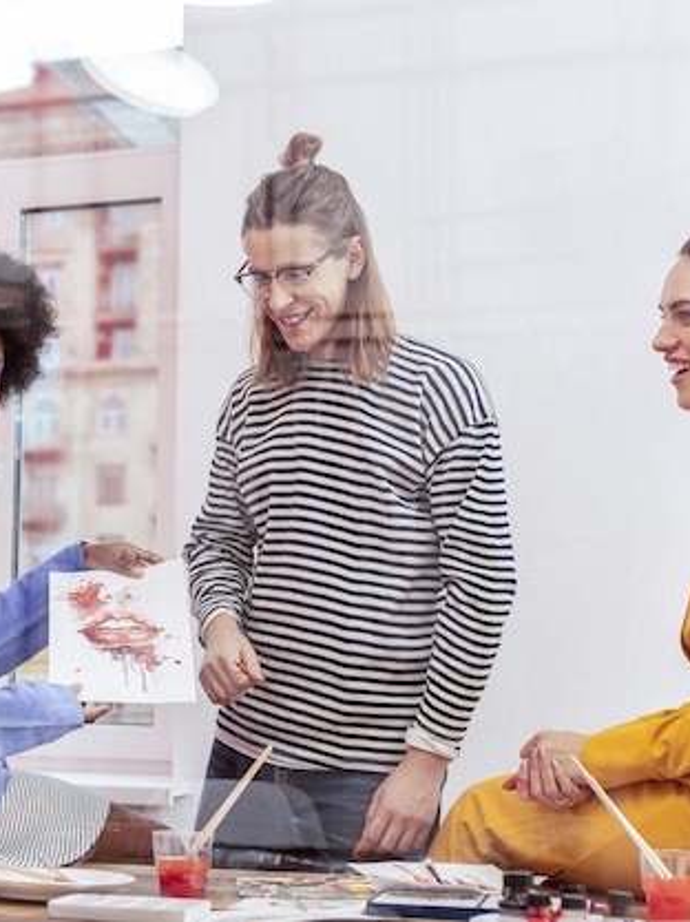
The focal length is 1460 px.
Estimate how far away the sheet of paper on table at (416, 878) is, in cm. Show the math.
Edge pixels: (351, 869), (502, 872)
Actual span ≈ 19.9 cm
Apparent span = √((502 - 351)² + (872 - 869)²) = 151 px
Depth = focal length · actual span / apparent span = 1460 · 19.9 / 151 = 192.4 cm
